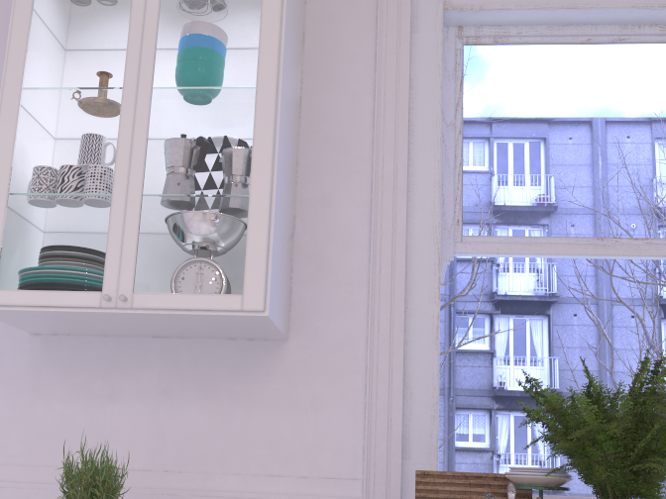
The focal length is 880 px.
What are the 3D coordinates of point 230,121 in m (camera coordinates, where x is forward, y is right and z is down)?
(2.45, -0.29, -0.36)

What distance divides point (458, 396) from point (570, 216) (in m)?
3.21

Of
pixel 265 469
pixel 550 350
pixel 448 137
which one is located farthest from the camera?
pixel 550 350

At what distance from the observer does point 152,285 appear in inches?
92.4

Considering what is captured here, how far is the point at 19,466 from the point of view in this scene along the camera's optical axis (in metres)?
2.64

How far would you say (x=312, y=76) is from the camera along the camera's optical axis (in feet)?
9.53

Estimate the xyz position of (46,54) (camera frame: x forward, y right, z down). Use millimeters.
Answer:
(2559, -833, -564)

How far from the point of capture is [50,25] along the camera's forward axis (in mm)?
2583

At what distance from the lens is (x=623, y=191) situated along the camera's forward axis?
113 inches

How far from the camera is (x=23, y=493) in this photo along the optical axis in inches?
102

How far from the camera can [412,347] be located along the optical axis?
2677 millimetres

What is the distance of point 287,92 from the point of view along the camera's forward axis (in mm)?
2606

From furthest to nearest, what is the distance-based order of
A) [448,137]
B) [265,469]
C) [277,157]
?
1. [448,137]
2. [265,469]
3. [277,157]

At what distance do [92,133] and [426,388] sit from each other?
1227 mm

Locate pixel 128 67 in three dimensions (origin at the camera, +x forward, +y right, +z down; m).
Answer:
(2.53, -0.59, -0.52)

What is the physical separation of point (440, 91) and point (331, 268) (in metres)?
0.70

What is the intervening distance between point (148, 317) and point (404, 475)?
88 centimetres

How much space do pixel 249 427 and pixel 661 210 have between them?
1.48 metres

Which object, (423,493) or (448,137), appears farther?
(448,137)

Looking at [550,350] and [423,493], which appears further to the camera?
[550,350]

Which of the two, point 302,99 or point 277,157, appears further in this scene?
point 302,99

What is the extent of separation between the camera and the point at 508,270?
6.08m

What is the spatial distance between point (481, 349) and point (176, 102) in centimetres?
391
